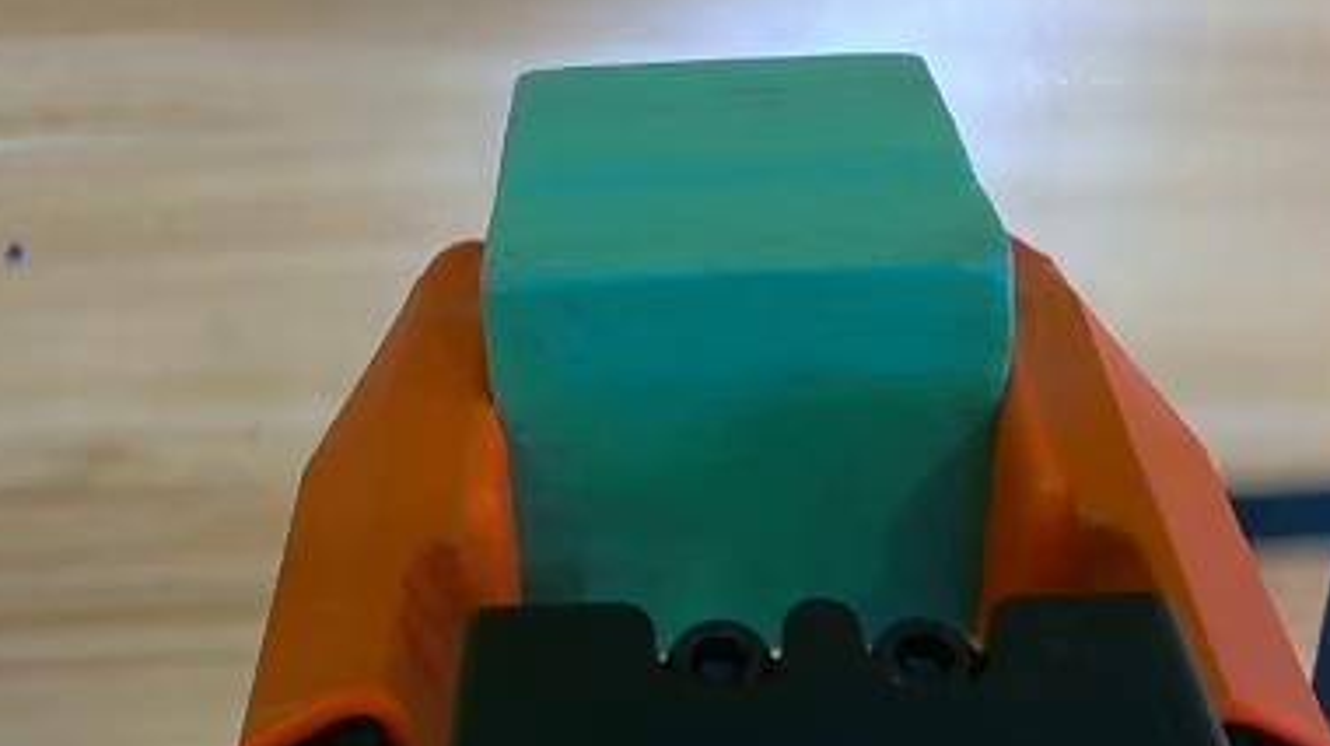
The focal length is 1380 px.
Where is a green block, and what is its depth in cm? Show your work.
Pixel: (743, 257)
Endpoints: (490, 363), (1011, 334)
Span in the image = √((1011 − 490)² + (363 − 334)²) = 522 px
True span ≈ 4.2 cm
Distance from the camera = focal length × true span ÷ span in the image = 1380 × 4.2 ÷ 522 = 11.1 cm
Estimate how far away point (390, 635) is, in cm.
9.3
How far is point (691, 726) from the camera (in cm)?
7.6
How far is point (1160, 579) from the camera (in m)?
0.094
